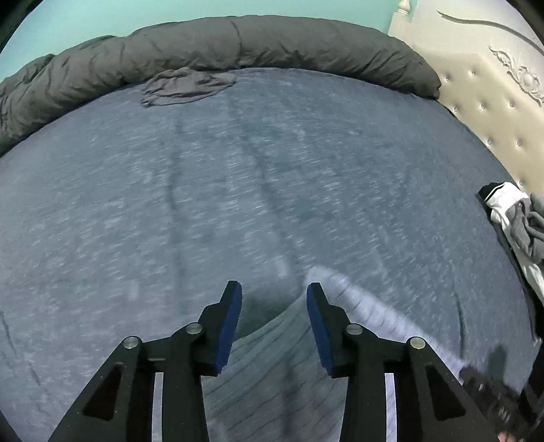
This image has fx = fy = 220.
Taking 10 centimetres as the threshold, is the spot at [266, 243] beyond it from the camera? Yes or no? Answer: Yes.
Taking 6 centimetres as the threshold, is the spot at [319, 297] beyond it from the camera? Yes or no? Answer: Yes.
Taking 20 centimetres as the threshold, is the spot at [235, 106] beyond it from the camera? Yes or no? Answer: Yes.
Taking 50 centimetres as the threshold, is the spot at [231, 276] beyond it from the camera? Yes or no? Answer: No.
